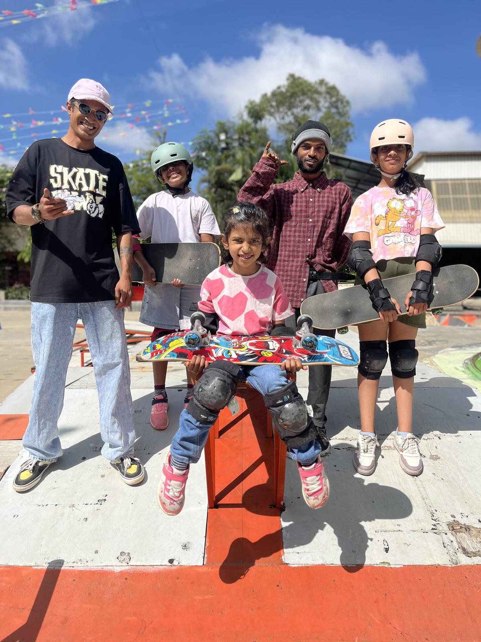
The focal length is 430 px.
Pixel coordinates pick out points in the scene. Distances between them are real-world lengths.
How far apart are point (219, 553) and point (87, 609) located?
23.2 inches

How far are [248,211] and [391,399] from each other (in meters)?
2.00

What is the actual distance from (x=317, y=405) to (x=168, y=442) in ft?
3.29

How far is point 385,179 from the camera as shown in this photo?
2600mm

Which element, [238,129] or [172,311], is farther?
[238,129]

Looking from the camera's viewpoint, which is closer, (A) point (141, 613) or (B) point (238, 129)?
(A) point (141, 613)

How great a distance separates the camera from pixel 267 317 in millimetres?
2334

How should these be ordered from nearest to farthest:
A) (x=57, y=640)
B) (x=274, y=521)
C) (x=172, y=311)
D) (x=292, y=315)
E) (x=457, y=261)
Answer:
(x=57, y=640)
(x=274, y=521)
(x=292, y=315)
(x=172, y=311)
(x=457, y=261)

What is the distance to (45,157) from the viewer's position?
2289 millimetres

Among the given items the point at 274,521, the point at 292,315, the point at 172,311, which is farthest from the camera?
the point at 172,311

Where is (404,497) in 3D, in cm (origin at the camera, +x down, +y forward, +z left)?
(95, 233, -88)

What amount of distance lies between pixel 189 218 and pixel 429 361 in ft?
13.2

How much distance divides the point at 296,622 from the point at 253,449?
1.09 meters

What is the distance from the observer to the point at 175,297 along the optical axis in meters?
3.16

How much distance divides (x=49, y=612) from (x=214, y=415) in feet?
3.39

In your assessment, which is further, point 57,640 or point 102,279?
point 102,279

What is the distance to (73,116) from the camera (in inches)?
91.2

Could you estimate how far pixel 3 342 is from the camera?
8.91m

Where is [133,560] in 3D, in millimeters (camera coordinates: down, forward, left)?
(1094, 1979, 488)

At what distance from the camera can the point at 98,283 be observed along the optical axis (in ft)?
7.84

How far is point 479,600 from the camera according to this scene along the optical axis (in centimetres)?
180

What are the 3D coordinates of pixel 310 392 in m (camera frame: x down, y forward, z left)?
(0.47, 2.82, -0.45)

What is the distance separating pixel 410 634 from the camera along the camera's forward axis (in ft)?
5.50
